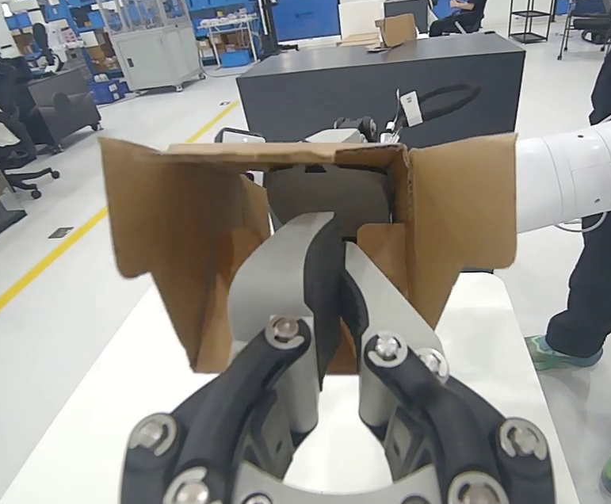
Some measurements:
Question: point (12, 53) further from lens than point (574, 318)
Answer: yep

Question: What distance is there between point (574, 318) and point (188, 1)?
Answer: 6.37 meters

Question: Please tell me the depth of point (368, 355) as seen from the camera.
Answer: 0.08 meters

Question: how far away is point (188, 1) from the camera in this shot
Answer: 5.47 meters

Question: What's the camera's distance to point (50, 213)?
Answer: 2.68 meters

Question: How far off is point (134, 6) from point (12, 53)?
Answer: 2.09 meters

